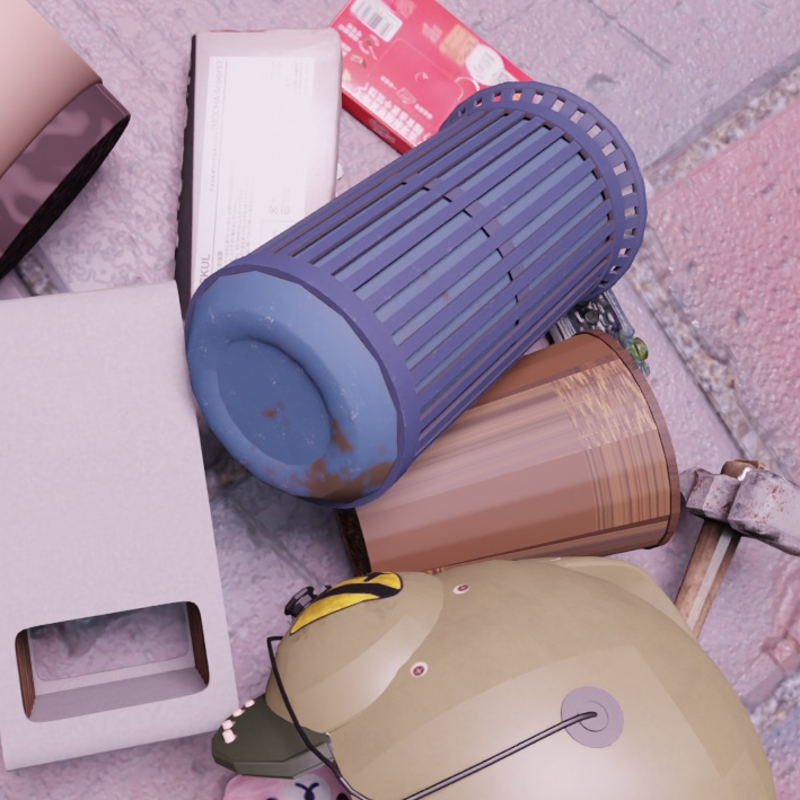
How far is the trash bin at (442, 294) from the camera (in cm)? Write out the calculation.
Endpoints: (215, 437), (631, 149)
True size ≈ 26.3 cm
Size in pixels = √((631 − 215)² + (437 − 149)²) = 506 px
Focal length ≈ 1040 px
Depth = focal length × true size ÷ size in pixels = 1040 × 26.3 ÷ 506 = 54.1 cm
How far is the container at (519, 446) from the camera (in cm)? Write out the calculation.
Endpoints: (337, 512), (675, 455)
True size ≈ 19.8 cm
Size in pixels = √((675 − 337)² + (512 − 455)²) = 343 px
Depth = focal length × true size ÷ size in pixels = 1040 × 19.8 ÷ 343 = 60.0 cm
